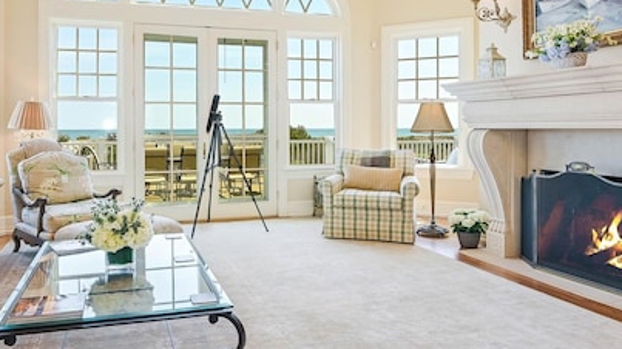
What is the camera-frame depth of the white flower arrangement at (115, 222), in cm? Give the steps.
Edges: (85, 233), (154, 232)
Real size parallel to the image plane ≈ 32.8 cm
Apparent size = √((154 - 85)² + (233 - 232)²) = 69 px
Focal length ≈ 510 px
Depth = focal length × real size / apparent size = 510 × 32.8 / 69 = 242.4 cm
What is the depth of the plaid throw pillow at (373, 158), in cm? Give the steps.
Edges: (360, 158), (391, 158)
Real size parallel to the image plane ≈ 32.3 cm
Apparent size = 391 - 360 = 31 px
Depth = focal length × real size / apparent size = 510 × 32.3 / 31 = 531.4 cm
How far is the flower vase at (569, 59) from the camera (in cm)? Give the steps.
Edges: (550, 61), (588, 58)
Real size parallel to the image plane ≈ 24.5 cm
Apparent size = √((588 - 550)² + (61 - 58)²) = 38 px
Depth = focal length × real size / apparent size = 510 × 24.5 / 38 = 328.8 cm
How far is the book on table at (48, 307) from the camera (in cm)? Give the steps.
Edges: (12, 311), (85, 304)
Real size parallel to the image plane ≈ 28.3 cm
Apparent size = √((85 - 12)² + (311 - 304)²) = 73 px
Depth = focal length × real size / apparent size = 510 × 28.3 / 73 = 197.7 cm
